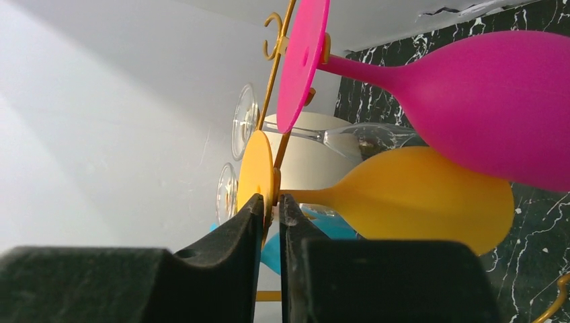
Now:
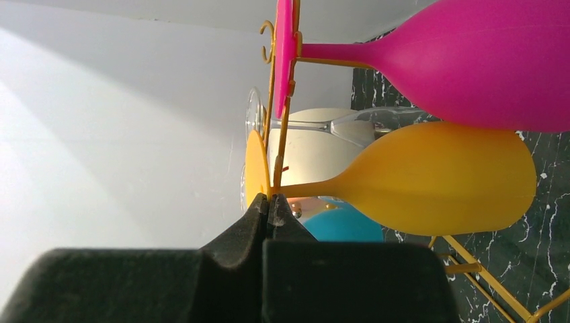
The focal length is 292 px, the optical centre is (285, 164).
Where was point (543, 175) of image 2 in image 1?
[518, 210]
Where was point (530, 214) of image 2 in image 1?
[500, 246]
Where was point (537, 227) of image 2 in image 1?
[505, 260]
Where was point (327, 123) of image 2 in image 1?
[320, 132]
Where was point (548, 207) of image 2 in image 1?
[518, 242]
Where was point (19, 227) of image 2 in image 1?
out of view
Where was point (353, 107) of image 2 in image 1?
[336, 115]
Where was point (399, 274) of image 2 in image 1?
on the gripper
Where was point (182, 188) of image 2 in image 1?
[148, 175]
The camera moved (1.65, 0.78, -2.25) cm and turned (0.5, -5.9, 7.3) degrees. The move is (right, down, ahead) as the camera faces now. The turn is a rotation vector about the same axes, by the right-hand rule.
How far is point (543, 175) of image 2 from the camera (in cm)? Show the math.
In image 1: (518, 210)
Lens distortion: small
Without the rotation = (518, 210) rotated by (-0.5, 5.9, -7.3) degrees = (577, 182)
Parallax in x = 577 - 543 = 34 px
Pixels from centre = 577 - 285 = 292 px
Depth = (focal length * move right - pixels from centre * move ahead) / parallax = (292 * 1.65 - 292 * (-2.25)) / 34 = (481.8 - (-657)) / 34 = 1138.8 / 34 = 33.5 cm
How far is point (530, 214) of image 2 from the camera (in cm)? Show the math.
In image 1: (500, 246)
Lens distortion: small
Without the rotation = (500, 246) rotated by (-0.5, 5.9, -7.3) degrees = (561, 224)
Parallax in x = 561 - 530 = 31 px
Pixels from centre = 561 - 285 = 276 px
Depth = (focal length * move right - pixels from centre * move ahead) / parallax = (292 * 1.65 - 276 * (-2.25)) / 31 = (481.8 - (-621)) / 31 = 1102.8 / 31 = 35.6 cm
